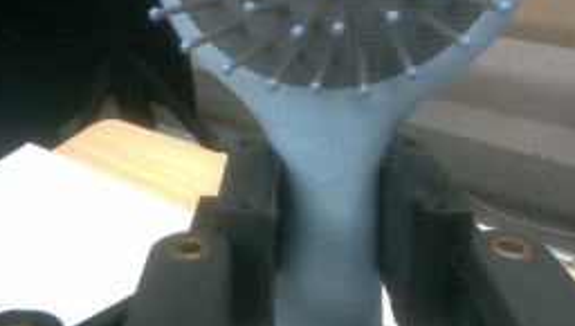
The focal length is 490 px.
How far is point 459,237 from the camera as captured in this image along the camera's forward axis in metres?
0.077

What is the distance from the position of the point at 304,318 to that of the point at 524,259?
43 millimetres

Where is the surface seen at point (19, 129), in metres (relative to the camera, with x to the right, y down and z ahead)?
(-0.684, -0.086, 1.222)

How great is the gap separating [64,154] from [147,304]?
1.684 feet

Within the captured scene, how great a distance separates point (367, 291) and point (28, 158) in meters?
0.477

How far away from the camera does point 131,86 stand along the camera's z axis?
1529 mm

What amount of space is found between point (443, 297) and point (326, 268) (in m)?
0.022

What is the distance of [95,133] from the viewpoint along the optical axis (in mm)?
550

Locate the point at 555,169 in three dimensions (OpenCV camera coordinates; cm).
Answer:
(80.5, 1.9, 147.2)

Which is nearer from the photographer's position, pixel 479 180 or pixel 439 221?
pixel 439 221

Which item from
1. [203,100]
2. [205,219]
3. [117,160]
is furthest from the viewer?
[203,100]

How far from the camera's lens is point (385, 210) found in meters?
0.091

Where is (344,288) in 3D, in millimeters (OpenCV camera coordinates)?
(11, 24, 94)

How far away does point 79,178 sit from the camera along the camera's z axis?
1.498ft

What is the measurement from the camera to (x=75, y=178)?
0.457 m

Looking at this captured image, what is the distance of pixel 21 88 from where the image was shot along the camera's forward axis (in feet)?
3.911

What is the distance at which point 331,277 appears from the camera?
93mm

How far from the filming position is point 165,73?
1.610m

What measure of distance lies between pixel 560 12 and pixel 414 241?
1517 mm

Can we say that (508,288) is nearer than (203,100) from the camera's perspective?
Yes

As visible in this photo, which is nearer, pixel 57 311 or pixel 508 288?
pixel 508 288

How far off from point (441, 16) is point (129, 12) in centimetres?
147.9

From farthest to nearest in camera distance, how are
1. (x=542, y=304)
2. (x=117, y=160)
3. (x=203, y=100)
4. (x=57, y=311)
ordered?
(x=203, y=100) → (x=117, y=160) → (x=57, y=311) → (x=542, y=304)
